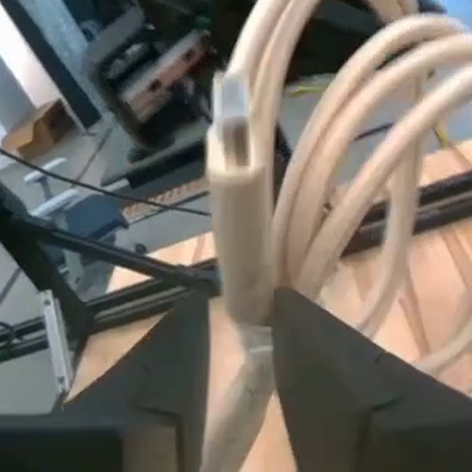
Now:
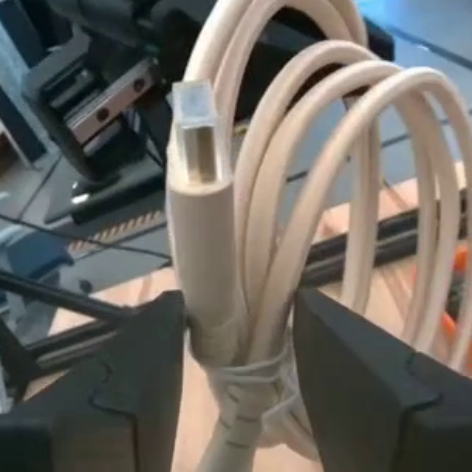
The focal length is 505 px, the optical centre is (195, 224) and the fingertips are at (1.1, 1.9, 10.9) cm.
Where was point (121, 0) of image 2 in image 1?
out of view
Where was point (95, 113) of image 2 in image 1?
[148, 85]
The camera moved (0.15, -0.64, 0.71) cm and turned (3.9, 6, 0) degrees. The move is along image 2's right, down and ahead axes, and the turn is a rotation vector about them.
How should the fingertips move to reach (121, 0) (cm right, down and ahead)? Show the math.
Match in image 1: out of view, so can't triangulate
Depth ≈ 21.4 cm
Right of the camera = (x − centre x) × depth ÷ focal length = (121 − 195) × 21.4 ÷ 505 = -3.1 cm
Down from the camera = (y − centre y) × depth ÷ focal length = (0 − 224) × 21.4 ÷ 505 = -9.5 cm
From the fingertips = (right, down, depth) − fingertips = (-3.1, -9.5, 21.4) − (1.1, 1.9, 10.9) = (-4.2, -11.4, 10.5) cm
Between the fingers? no
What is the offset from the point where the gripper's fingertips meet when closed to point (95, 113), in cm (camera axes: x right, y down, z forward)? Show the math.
Match in image 1: (148, 85)
Lens distortion: small
With the camera's turn undone = (148, 85) rotated by (-3.9, -6, 0) degrees = (95, 120)
Shift in y = 120 − 113 = 7 px, too small to triangulate
Depth ≈ 19.9 cm
Right of the camera = (x − centre x) × depth ÷ focal length = (95 − 195) × 19.9 ÷ 505 = -3.9 cm
Down from the camera = (y − centre y) × depth ÷ focal length = (113 − 224) × 19.9 ÷ 505 = -4.4 cm
From the fingertips = (right, down, depth) − fingertips = (-3.9, -4.4, 19.9) − (1.1, 1.9, 10.9) = (-5.0, -6.3, 9.0) cm
Between the fingers? no
